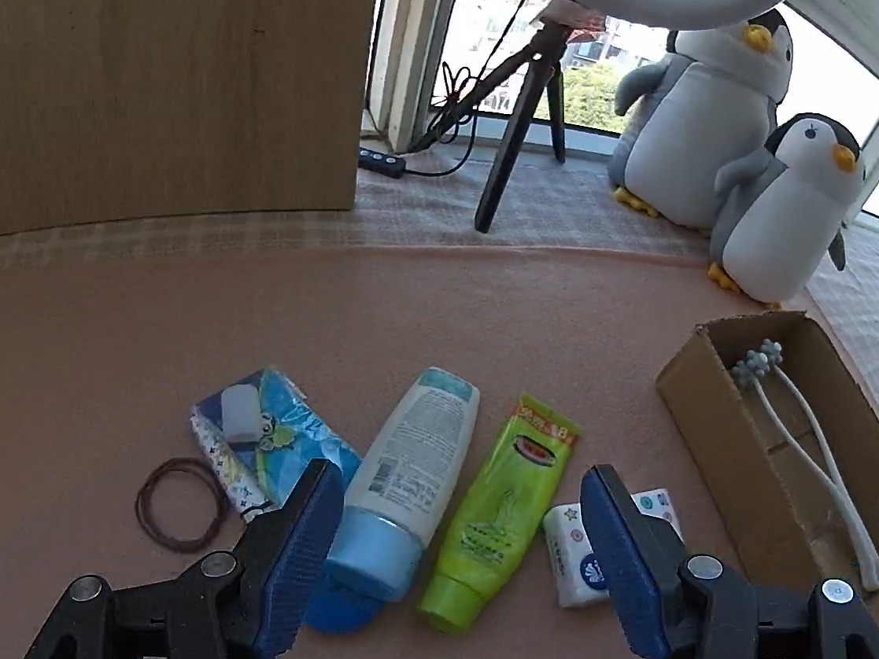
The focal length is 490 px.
need width of the white-and-blue lotion tube @ <401, 481>
A rough figure will do. 5 cm
Work out which of the tripod and the tissue pack is closer to the camera. the tissue pack
The white two-headed massager and the wooden panel: which one is nearer to the camera? the wooden panel
What's the depth to the white-and-blue lotion tube @ <401, 481>? A rough figure will do. 22 cm
Which one's further back, the cardboard box or the blue patterned pouch? the cardboard box
